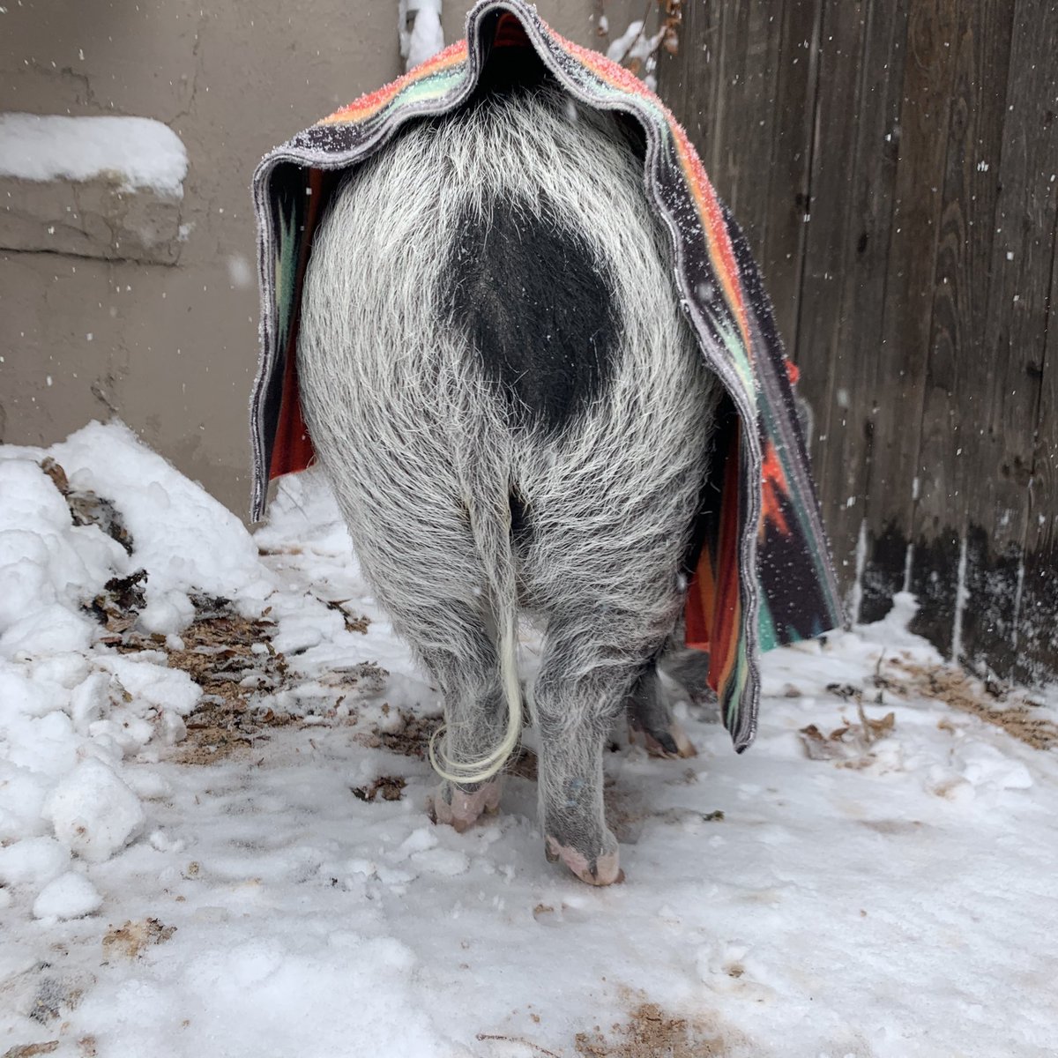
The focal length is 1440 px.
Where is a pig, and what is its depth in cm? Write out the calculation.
Location: (513, 439)
Opposite edges: (481, 84), (583, 877)
Span in the image = sqrt((583 - 481)^2 + (877 - 84)^2) = 800 px
Real span: about 68.0 cm
Distance from the camera = focal length * real span / span in the image = 1440 * 68.0 / 800 = 122.4 cm
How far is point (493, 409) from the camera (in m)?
1.192
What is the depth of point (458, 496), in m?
1.240
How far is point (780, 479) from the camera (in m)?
1.273
